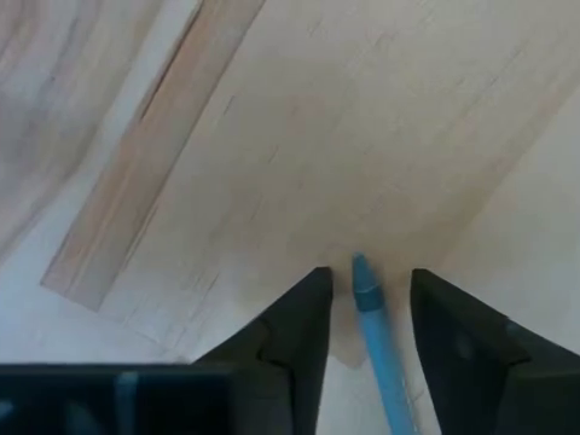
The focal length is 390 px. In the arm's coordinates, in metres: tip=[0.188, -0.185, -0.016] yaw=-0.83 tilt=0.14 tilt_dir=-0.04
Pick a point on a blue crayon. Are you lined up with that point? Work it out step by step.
Blue crayon: pixel (372, 326)
Going straight down, the gripper lands at: (376, 289)
Gap right in the picture ≈ -0.001 m
Gap up in the picture ≈ -0.010 m
Picture right, in the arm's axes = (cos(yaw), sin(yaw)) = (cos(-0.83), sin(-0.83)) = (0.675, -0.738)
Picture up, in the arm's axes = (-sin(yaw), cos(yaw)) = (0.738, 0.675)
Move = gap right · picture right + gap up · picture up = -0.001 · (0.675, -0.738) + (-0.010) · (0.738, 0.675) = (-0.008, -0.006) m
Goal = tip + move = (0.188, -0.185) + (-0.008, -0.006) = (0.180, -0.191) m
Length of the move = √((-0.008)² + (-0.006)²) = 0.010 m
Lined up (within 0.02 m)? 0.010 < 0.02, so yes
